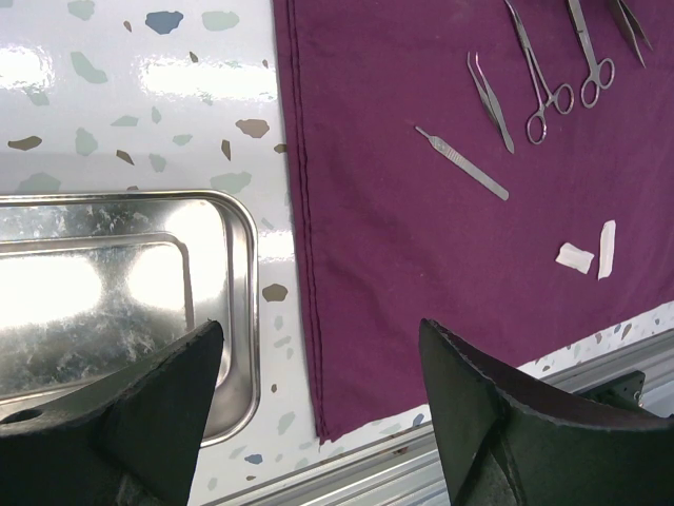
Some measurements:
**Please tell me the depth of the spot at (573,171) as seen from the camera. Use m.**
approx. 0.41 m

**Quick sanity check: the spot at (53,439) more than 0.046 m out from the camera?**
yes

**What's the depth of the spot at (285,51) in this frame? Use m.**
approx. 0.25 m

